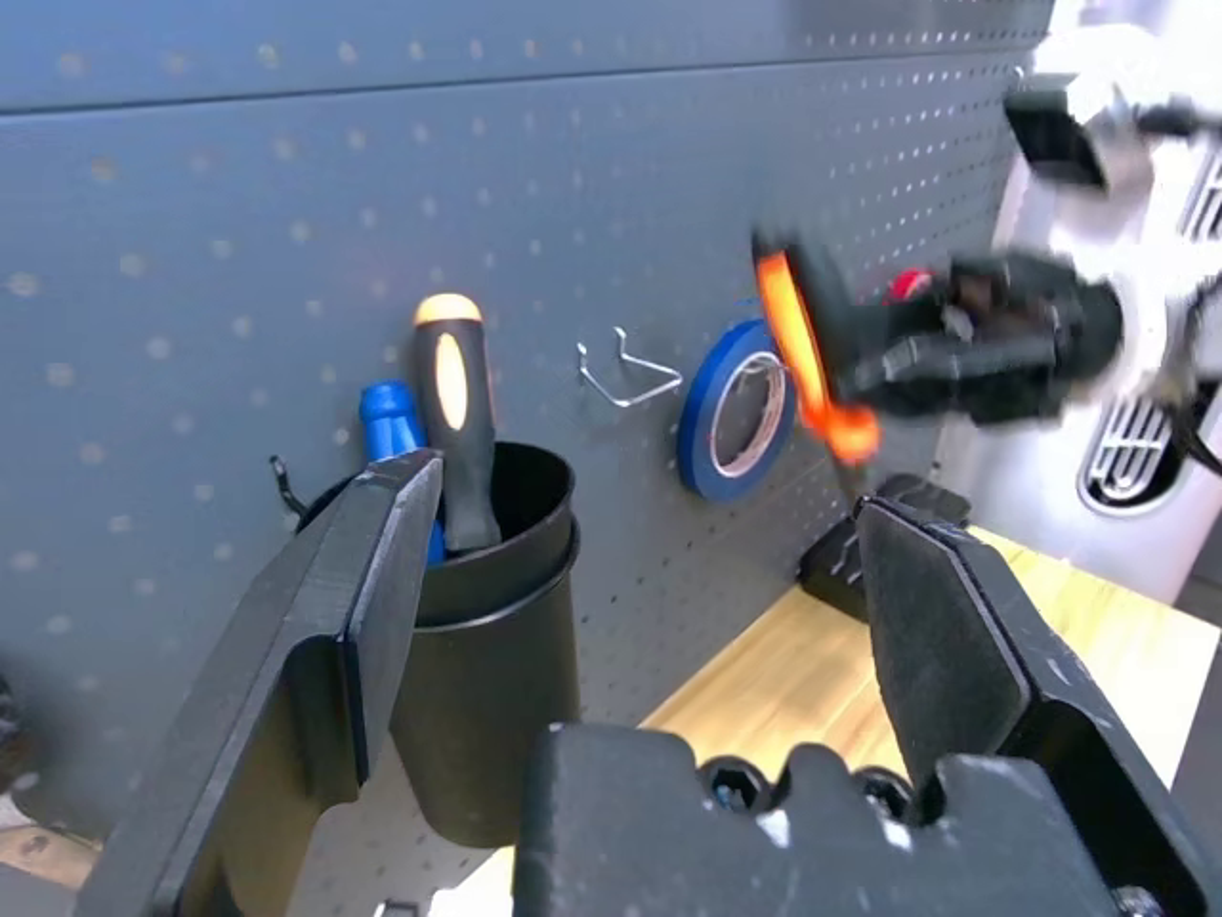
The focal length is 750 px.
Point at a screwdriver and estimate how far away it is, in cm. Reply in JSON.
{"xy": [451, 354], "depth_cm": 24.6}
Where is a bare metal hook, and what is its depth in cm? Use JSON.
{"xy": [673, 383], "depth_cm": 40.8}
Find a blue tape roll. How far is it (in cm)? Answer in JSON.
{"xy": [745, 348], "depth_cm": 43.6}
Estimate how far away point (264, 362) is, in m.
0.246
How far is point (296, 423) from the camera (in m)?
0.260
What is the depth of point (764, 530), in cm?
54.8
